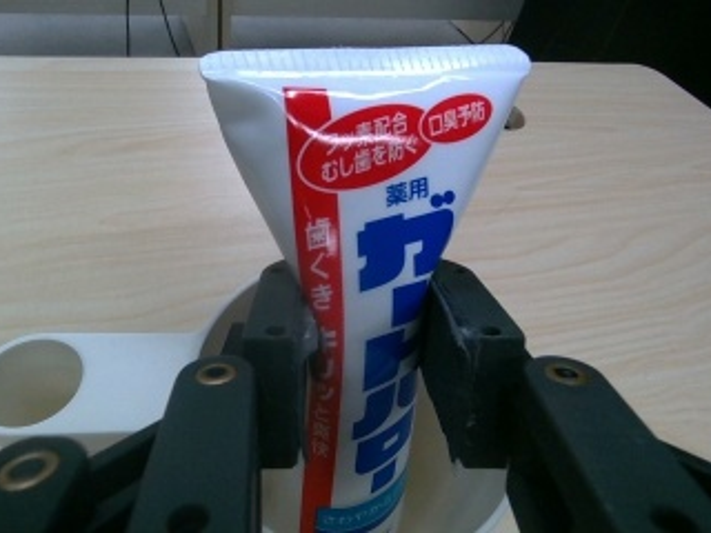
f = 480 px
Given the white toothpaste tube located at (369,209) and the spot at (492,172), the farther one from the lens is the spot at (492,172).
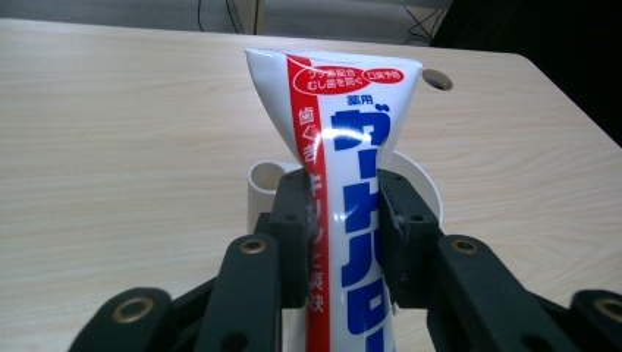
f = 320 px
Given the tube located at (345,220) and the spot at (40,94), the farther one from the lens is the spot at (40,94).
